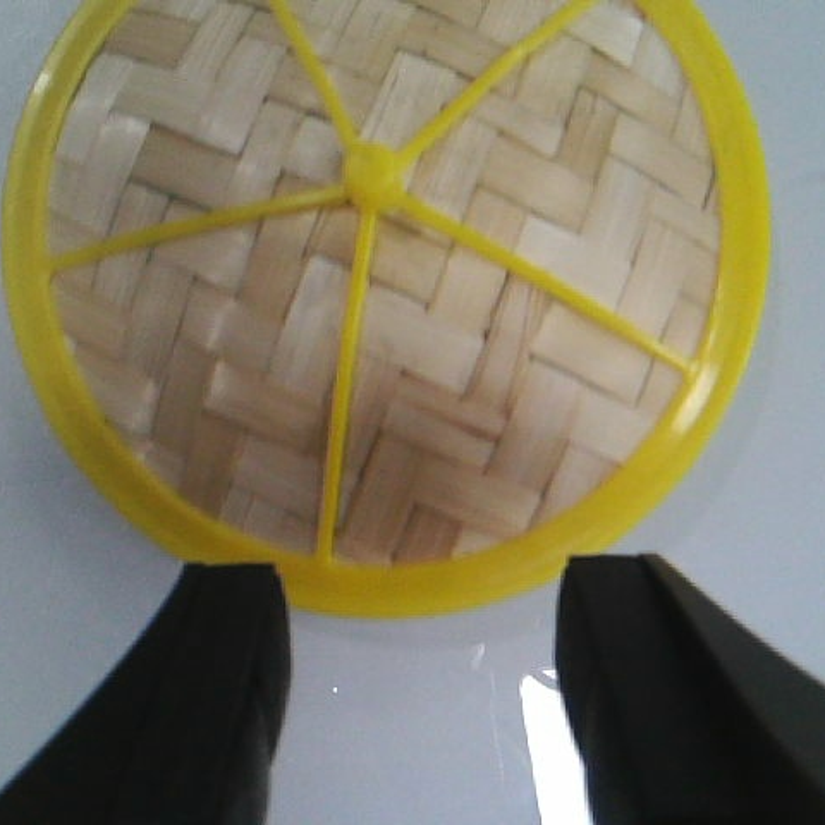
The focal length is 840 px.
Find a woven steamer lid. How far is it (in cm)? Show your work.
Location: (385, 284)
Endpoints: (11, 307), (758, 307)
Span in the image = 758 - 11 = 747 px
Physical span: about 21.2 cm
Depth = focal length * physical span / span in the image = 840 * 21.2 / 747 = 23.8 cm
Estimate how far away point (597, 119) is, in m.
0.23
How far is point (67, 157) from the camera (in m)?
0.24
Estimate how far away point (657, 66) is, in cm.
24.3
